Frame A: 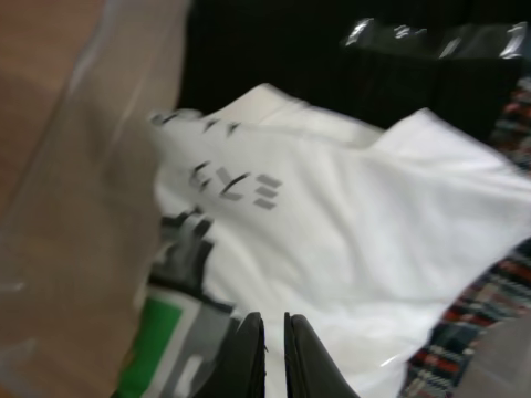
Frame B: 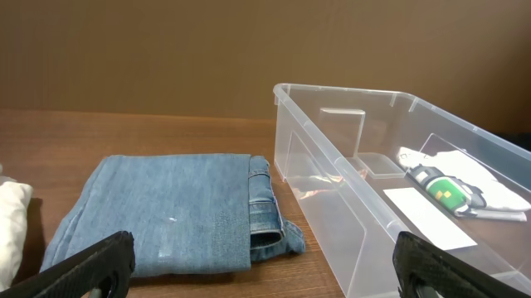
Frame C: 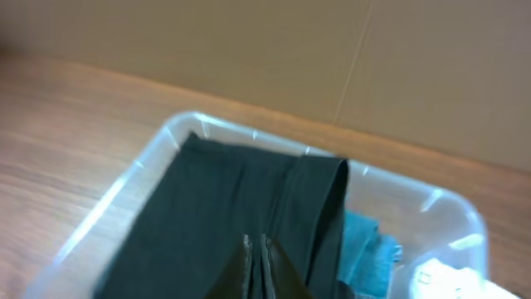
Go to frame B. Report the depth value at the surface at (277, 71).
58.8cm.
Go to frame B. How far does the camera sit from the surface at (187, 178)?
33.7cm.
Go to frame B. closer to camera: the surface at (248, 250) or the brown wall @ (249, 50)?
The surface at (248, 250).
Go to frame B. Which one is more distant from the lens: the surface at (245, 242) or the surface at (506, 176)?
The surface at (506, 176).
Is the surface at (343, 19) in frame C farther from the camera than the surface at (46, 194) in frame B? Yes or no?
No.
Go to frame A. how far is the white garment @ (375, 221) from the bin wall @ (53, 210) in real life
31.0cm.
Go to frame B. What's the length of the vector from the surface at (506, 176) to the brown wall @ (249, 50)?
47.0cm.
